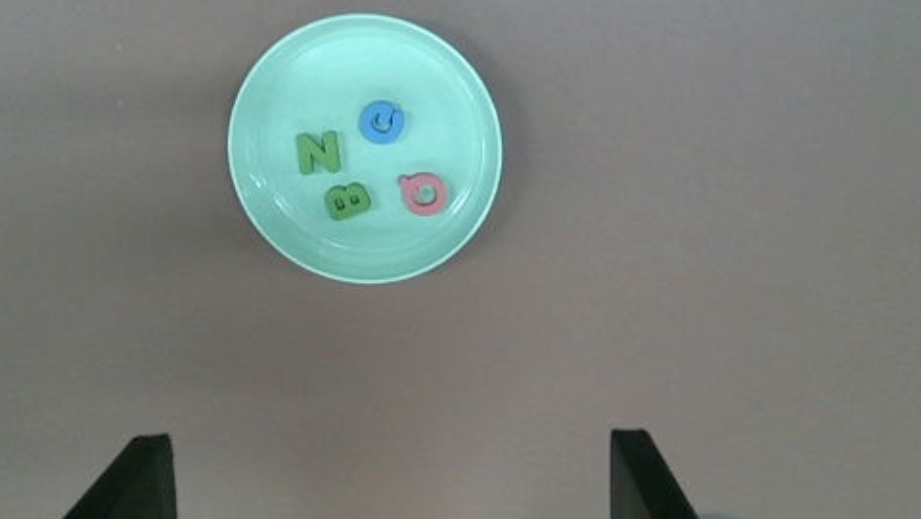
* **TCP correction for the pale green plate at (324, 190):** left by 7.4 centimetres / up by 0.2 centimetres
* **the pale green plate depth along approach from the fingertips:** 40.3 centimetres
